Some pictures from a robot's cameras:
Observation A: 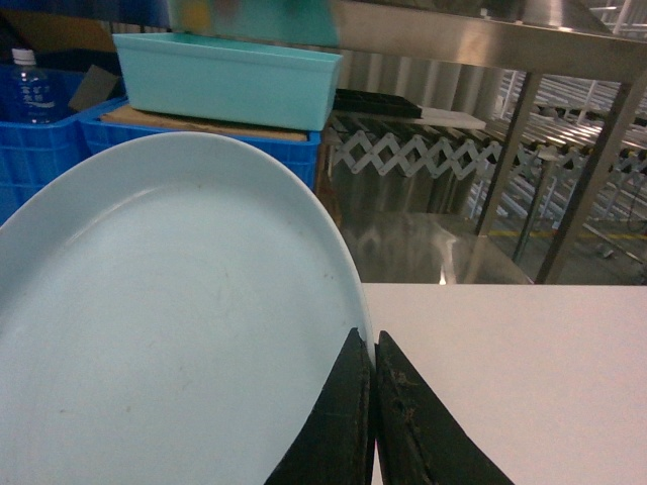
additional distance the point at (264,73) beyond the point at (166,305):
43 cm
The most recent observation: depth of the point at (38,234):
16 cm
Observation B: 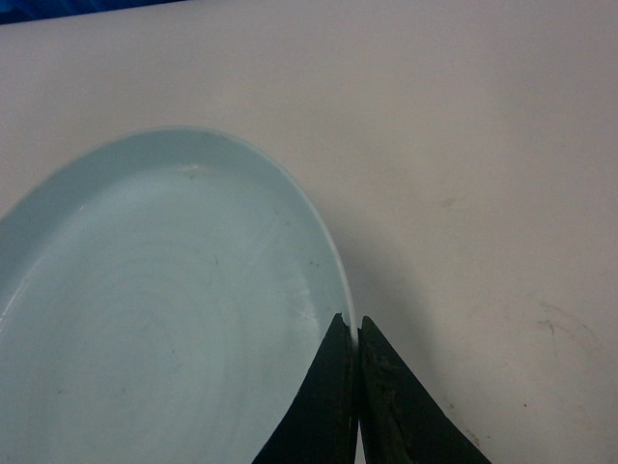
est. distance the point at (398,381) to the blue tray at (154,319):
10 cm
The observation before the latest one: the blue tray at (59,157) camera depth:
51 cm
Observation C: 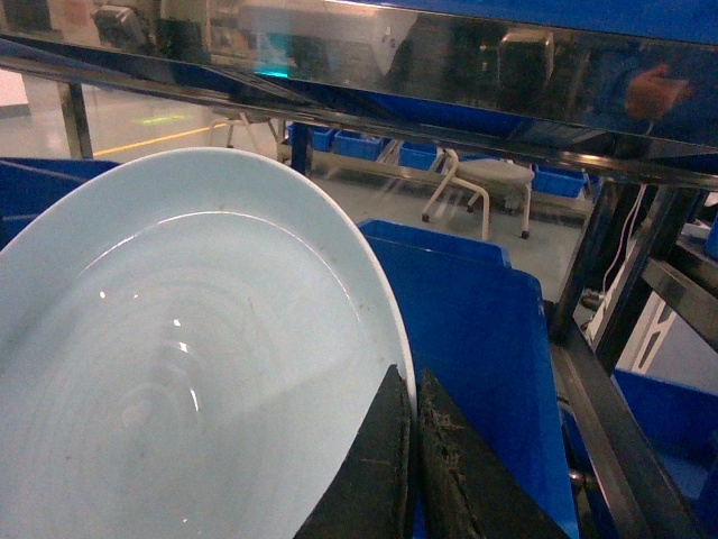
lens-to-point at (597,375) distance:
76 cm
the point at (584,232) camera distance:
93 cm
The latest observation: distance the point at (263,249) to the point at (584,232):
93 cm
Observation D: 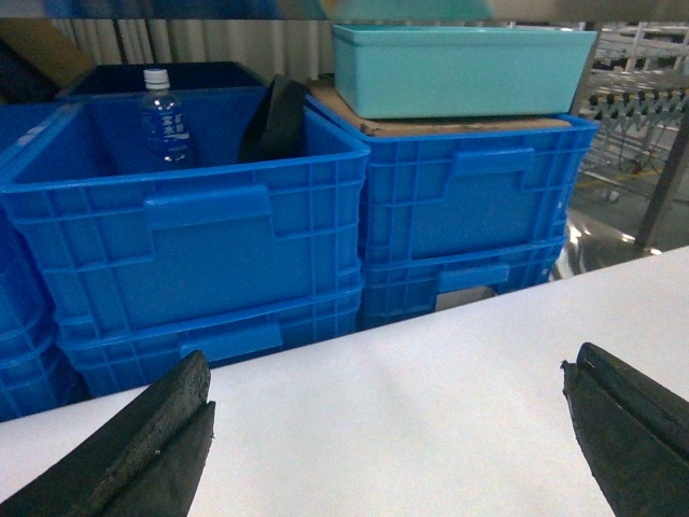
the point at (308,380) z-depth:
44 cm
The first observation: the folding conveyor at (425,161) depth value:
160 cm
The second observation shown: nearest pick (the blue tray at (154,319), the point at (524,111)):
the blue tray at (154,319)
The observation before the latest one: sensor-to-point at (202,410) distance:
13 cm
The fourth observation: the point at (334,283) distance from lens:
48 cm
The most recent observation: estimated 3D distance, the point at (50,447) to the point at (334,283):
29 cm
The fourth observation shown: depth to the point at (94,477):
6 cm
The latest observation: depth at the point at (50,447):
37 cm
